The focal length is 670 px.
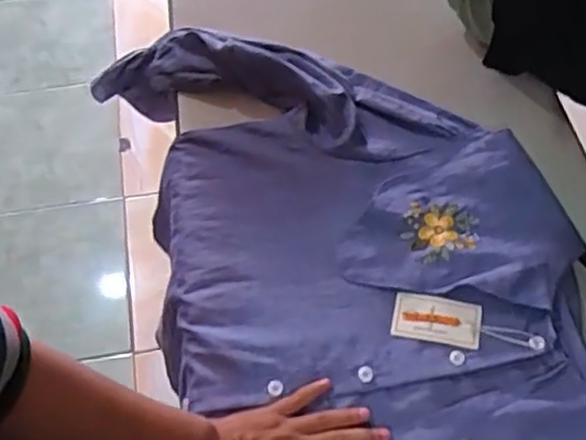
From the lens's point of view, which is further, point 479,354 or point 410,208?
point 410,208

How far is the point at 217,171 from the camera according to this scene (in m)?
0.725

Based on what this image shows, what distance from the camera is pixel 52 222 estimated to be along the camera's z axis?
5.198 ft

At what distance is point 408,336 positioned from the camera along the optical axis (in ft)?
2.026

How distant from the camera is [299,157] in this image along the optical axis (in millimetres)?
725

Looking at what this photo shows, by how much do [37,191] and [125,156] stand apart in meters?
0.228

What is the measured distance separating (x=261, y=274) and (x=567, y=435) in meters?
0.306

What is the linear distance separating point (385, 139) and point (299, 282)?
0.197 metres

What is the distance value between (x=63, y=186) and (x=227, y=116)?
0.930 meters

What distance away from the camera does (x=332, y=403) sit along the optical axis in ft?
1.928

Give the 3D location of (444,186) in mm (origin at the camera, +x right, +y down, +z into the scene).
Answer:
(158, -35, 693)

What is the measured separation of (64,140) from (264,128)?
111.9cm

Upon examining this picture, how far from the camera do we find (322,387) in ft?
1.942

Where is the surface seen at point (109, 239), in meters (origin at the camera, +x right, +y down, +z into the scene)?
(-0.432, 0.045, 1.577)

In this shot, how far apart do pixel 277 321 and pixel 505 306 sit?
0.698 feet

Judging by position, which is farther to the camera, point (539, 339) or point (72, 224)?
point (72, 224)

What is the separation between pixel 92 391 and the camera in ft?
1.496

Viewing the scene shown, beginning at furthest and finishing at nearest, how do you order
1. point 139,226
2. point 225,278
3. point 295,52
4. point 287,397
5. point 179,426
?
point 139,226, point 295,52, point 225,278, point 287,397, point 179,426

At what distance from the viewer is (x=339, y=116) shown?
29.27 inches

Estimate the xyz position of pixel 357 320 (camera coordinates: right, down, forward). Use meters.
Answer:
(0.061, 0.095, 0.628)

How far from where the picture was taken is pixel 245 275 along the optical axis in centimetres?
65.7

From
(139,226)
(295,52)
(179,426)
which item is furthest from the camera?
(139,226)
